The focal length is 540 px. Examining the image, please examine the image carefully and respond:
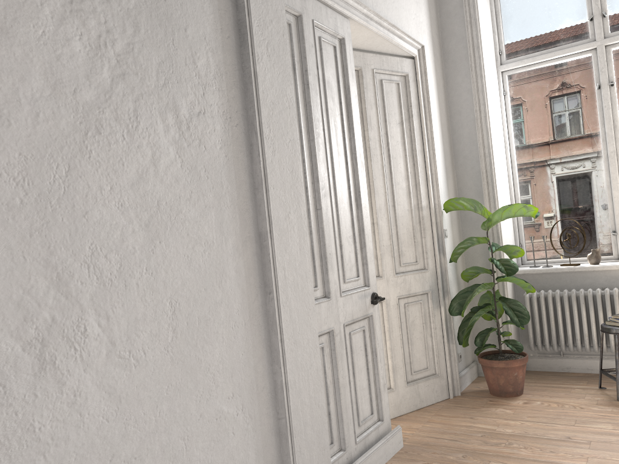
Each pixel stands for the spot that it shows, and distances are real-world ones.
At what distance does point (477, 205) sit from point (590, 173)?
1260 mm

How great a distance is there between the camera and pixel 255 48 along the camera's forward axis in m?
2.60

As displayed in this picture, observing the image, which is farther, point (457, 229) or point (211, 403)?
point (457, 229)

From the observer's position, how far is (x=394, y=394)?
4.06 m

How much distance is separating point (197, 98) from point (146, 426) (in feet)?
4.24

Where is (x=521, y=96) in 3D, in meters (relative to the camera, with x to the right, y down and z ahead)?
(2.03, -1.34, 5.13)

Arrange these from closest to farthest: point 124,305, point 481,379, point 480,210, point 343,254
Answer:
point 124,305, point 343,254, point 480,210, point 481,379

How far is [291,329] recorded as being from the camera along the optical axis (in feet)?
8.65

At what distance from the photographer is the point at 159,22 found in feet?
6.86

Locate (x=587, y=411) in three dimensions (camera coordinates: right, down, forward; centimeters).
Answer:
(196, 124, 378)

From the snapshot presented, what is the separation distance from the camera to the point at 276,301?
2545 millimetres

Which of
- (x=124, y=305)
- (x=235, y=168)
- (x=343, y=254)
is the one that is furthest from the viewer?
(x=343, y=254)

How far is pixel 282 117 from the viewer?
2735 mm

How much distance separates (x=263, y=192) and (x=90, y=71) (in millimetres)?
911

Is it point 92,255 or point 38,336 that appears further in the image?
point 92,255

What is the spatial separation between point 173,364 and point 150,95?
101cm

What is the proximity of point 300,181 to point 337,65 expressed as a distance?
967 millimetres

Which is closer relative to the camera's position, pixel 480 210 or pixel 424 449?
pixel 424 449

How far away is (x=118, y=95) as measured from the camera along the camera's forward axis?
1899mm

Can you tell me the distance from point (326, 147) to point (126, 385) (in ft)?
5.89

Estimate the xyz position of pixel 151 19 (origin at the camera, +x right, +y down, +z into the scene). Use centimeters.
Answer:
(-61, -83, 206)

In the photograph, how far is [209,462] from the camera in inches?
82.8

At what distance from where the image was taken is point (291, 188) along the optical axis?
2745 mm
